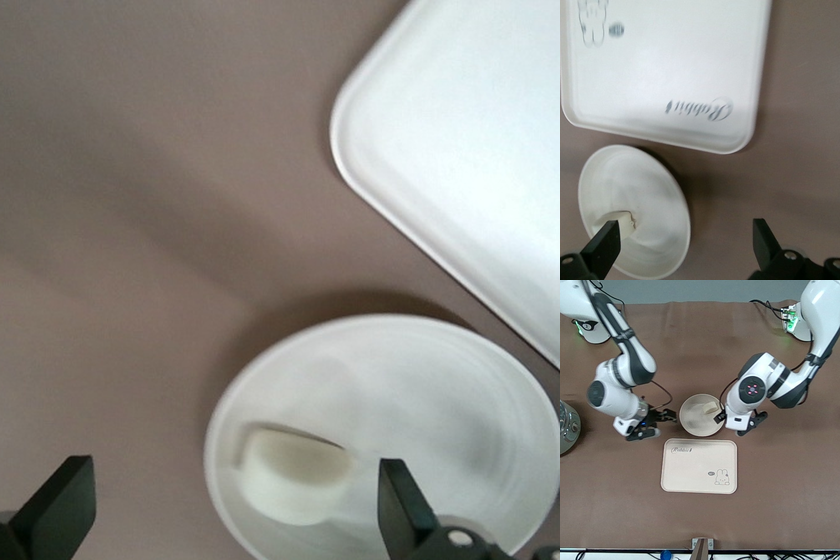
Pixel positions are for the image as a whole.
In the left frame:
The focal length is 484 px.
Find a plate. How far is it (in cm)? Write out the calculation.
Position in the image: (449, 424)
Opposite edges: (210, 495), (550, 402)
Apparent size = √((550 - 210)² + (495 - 402)²) = 352 px
Physical size ≈ 19.8 cm
Depth = focal length × physical size / apparent size = 484 × 19.8 / 352 = 27.2 cm
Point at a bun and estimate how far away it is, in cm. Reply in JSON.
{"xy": [294, 470], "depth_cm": 30.2}
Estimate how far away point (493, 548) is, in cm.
10.5
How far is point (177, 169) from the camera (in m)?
0.245
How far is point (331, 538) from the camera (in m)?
0.320
